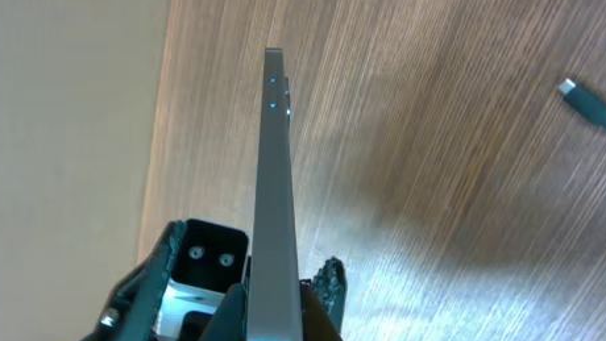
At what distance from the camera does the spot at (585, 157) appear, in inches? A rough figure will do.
around 10 in

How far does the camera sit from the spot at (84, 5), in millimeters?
around 416 mm

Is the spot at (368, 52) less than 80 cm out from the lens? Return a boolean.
true

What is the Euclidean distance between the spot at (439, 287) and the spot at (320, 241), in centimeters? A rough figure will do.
around 11 cm

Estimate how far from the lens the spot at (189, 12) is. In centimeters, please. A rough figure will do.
around 47 cm

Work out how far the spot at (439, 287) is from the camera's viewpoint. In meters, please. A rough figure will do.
around 0.34 m

